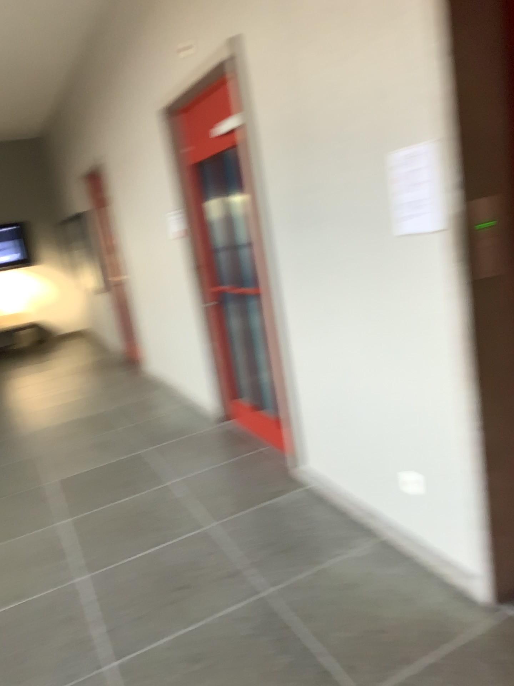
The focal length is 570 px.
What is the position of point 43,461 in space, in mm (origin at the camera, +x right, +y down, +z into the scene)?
(-1659, 924, 4367)

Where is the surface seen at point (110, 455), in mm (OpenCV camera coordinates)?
(-1106, 854, 4227)

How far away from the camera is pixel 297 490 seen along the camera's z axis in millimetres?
3271

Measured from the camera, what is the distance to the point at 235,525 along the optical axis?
2.98 metres

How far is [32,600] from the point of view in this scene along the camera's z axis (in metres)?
2.64

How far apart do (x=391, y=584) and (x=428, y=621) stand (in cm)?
25

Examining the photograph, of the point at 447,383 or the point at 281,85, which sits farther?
the point at 281,85

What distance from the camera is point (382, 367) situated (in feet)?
8.14

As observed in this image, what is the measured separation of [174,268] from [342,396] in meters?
2.57

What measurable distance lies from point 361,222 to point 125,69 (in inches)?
139

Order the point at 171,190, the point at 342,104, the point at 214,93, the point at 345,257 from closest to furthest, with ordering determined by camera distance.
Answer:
the point at 342,104 < the point at 345,257 < the point at 214,93 < the point at 171,190

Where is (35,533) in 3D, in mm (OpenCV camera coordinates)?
(-1283, 1104, 3256)

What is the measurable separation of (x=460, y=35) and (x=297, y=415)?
7.02ft

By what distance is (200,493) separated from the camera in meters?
3.41

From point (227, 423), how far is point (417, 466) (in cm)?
224

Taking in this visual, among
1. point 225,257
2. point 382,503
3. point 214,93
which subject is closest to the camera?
point 382,503

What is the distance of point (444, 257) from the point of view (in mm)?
1987

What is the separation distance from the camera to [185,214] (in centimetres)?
438

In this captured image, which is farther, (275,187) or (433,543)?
(275,187)

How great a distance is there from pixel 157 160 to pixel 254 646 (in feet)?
12.1

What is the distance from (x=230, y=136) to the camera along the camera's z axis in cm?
350

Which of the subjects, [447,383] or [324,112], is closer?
[447,383]

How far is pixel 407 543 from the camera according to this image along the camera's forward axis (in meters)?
2.56
